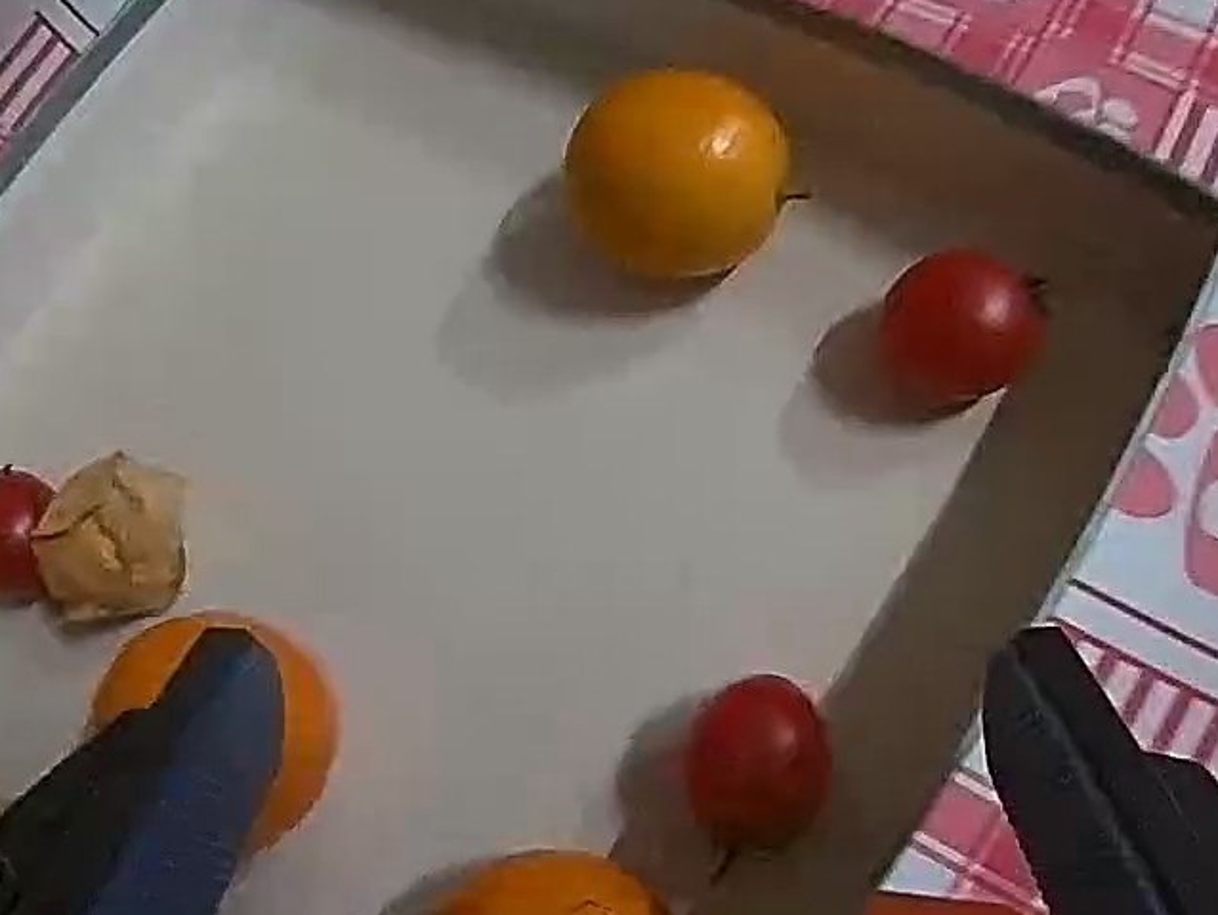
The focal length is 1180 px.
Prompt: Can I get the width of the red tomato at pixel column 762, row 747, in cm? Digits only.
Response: 2.0

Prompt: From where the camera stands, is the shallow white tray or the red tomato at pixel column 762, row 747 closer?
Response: red tomato

